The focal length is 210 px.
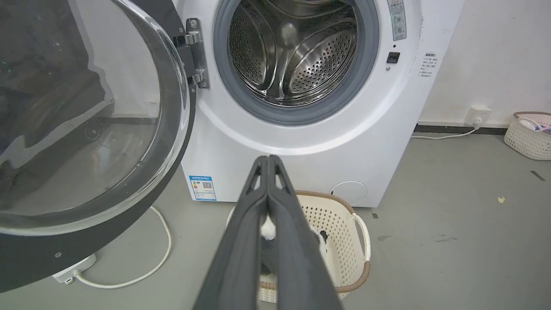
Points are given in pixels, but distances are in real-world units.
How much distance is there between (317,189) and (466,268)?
470mm

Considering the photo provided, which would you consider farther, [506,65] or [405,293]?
[506,65]

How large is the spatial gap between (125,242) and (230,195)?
333 mm

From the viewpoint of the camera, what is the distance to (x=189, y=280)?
1.712 ft

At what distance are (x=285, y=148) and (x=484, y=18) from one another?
1.00 metres

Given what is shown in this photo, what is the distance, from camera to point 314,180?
0.61m

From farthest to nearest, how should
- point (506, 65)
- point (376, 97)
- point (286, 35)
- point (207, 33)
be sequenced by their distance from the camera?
point (506, 65) > point (286, 35) > point (376, 97) > point (207, 33)

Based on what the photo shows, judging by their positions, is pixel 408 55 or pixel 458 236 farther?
pixel 458 236

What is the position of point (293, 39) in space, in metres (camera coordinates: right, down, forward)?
(0.058, -0.420, 0.710)

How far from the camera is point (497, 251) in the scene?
598mm

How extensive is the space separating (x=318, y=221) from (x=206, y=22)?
21.55 inches

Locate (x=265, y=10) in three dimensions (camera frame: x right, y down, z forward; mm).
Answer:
(-35, -455, 618)

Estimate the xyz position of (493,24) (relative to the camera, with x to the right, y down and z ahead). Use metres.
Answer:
(0.893, -0.566, 0.802)

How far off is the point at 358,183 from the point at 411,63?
1.083ft

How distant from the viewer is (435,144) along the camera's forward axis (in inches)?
40.63

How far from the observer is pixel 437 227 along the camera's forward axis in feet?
2.19

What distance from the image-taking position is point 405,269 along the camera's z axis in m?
0.56

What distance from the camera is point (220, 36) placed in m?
0.42

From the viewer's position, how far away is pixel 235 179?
618 mm

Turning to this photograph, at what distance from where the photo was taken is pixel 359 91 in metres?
0.48

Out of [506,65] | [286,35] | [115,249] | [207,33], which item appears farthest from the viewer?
[506,65]

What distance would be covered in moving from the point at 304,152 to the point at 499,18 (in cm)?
103.1

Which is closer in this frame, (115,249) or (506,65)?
(115,249)
